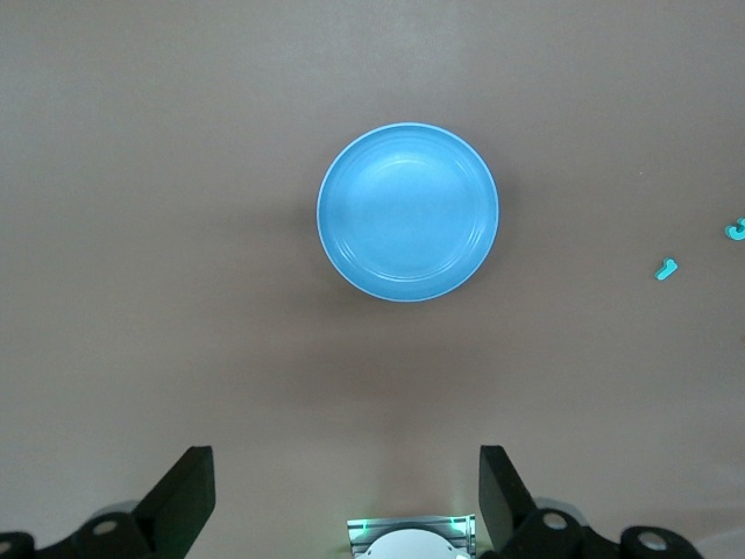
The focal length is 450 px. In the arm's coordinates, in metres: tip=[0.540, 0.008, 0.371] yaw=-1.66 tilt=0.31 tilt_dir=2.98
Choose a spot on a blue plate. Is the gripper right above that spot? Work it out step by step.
Blue plate: pixel (408, 216)
Going straight down, the gripper lands at: (373, 212)
Offset right in the picture ≈ 0.038 m
Offset up in the picture ≈ -0.004 m
Picture right, in the arm's axes = (cos(yaw), sin(yaw)) = (cos(-1.66), sin(-1.66)) = (-0.089, -0.996)
Picture up, in the arm's axes = (-sin(yaw), cos(yaw)) = (0.996, -0.089)
Move = offset right · picture right + offset up · picture up = 0.038 · (-0.089, -0.996) + (-0.004) · (0.996, -0.089) = (-0.007, -0.037) m
New position = tip + move = (0.540, 0.008) + (-0.007, -0.037) = (0.533, -0.029) m
Length of the move = √((-0.007)² + (-0.037)²) = 0.038 m
Lined up (within 0.02 m)? 0.038 ≥ 0.02, so no
